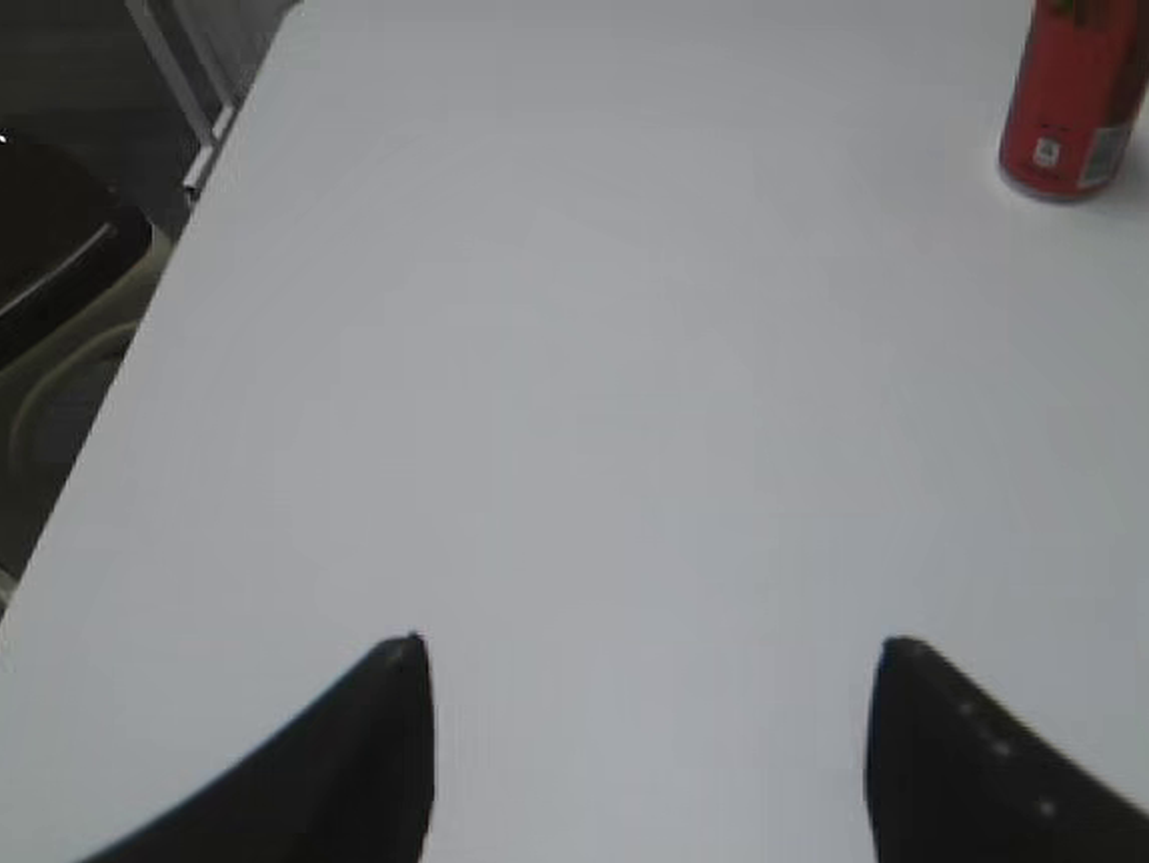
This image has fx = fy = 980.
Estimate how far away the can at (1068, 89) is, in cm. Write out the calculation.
Real size ≈ 5.2 cm
Endpoints: (1018, 77), (1140, 107)
Size in the image = sqrt((1140 - 1018)^2 + (107 - 77)^2) = 126 px
Depth = focal length * real size / size in the image = 980 * 5.2 / 126 = 40.4 cm
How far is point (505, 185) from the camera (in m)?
0.506
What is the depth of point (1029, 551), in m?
0.357
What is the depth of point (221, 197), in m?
0.521
